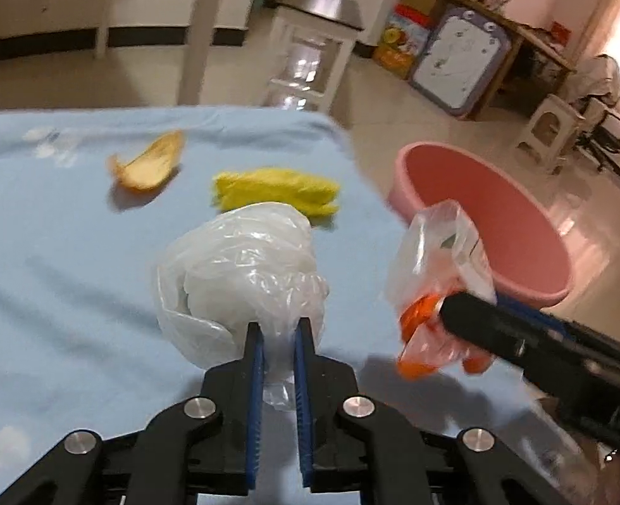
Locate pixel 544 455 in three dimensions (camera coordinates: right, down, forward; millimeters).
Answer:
(157, 135, 197)

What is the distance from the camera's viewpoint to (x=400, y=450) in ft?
0.223

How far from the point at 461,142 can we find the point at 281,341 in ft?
7.196

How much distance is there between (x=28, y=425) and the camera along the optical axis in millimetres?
135

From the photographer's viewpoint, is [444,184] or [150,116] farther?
[444,184]

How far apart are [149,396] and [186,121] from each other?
25.3 centimetres

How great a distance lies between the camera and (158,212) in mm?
259

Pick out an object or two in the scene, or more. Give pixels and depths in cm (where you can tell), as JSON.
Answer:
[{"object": "crumpled clear bag", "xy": [239, 277]}, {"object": "peel", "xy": [150, 170], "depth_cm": 27.8}, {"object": "yellow wad", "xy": [277, 192]}]

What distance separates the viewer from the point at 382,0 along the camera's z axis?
2307 millimetres

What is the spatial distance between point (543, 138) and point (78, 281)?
2878 millimetres

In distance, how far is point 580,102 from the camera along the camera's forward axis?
10.583 ft

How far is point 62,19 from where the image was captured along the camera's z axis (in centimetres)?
125.0

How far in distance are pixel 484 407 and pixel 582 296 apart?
1646 mm

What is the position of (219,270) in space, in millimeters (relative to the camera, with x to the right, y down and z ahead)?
(-30, 6, 126)

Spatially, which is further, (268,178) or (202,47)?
(202,47)

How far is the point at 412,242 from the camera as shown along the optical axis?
178 millimetres

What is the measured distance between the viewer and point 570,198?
2.212m

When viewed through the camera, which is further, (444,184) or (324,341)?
(444,184)
